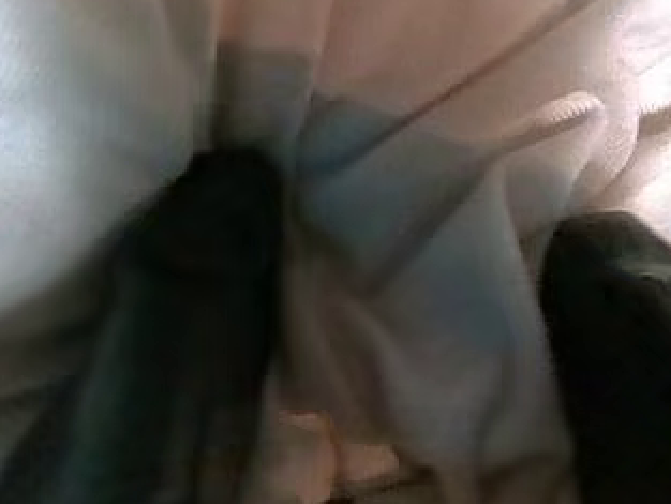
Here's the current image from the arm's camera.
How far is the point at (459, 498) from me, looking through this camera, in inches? 3.5 inches
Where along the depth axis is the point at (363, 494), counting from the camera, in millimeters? 95 millimeters
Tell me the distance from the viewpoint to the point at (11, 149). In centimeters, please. 6.6 centimeters
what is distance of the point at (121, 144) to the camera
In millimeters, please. 73 millimeters
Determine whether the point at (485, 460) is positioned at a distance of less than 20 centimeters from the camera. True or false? True
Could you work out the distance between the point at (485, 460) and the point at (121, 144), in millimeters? 45 millimeters
